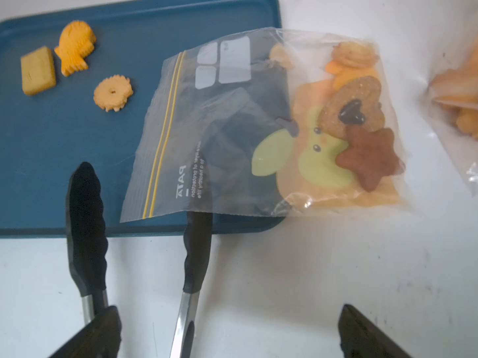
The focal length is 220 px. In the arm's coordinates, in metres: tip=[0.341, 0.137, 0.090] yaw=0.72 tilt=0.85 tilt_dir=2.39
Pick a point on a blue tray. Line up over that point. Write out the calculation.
Blue tray: pixel (11, 143)
Where the gripper would land: (239, 306)
Offset right in the picture ≈ -0.238 m
Offset up in the picture ≈ 0.141 m
Picture right, in the arm's axes = (cos(yaw), sin(yaw)) = (cos(0.72), sin(0.72)) = (0.752, 0.659)
Picture up, in the arm's axes = (-sin(yaw), cos(yaw)) = (-0.659, 0.752)
Move = offset right * picture right + offset up * picture up = -0.238 * (0.752, 0.659) + 0.141 * (-0.659, 0.752) = (-0.272, -0.051) m
Target = tip + move = (0.341, 0.137) + (-0.272, -0.051) = (0.069, 0.086) m
Distance to move = sqrt((-0.272)^2 + (-0.051)^2) = 0.277 m
Lined up before the move (within 0.02 m)? 0.277 >= 0.02, so no
